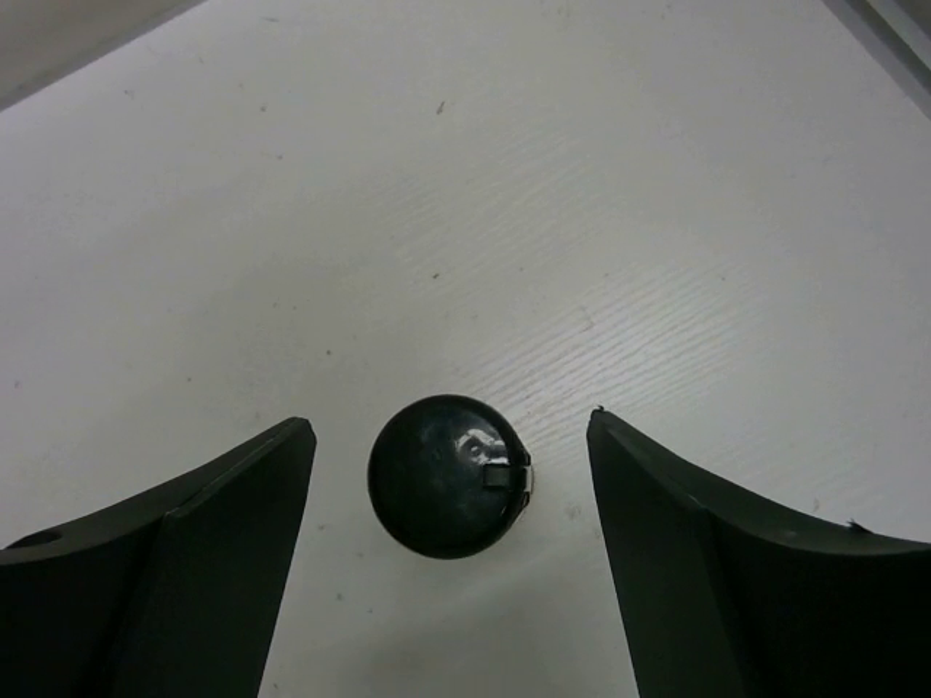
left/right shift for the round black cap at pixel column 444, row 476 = 1 millimetre left
